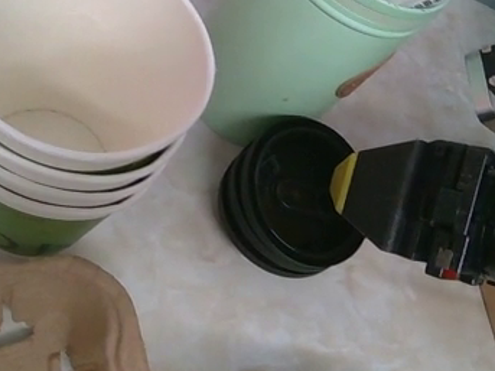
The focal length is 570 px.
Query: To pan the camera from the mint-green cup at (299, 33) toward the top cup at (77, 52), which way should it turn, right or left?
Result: left
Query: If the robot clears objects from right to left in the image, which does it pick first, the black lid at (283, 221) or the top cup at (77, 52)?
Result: the black lid
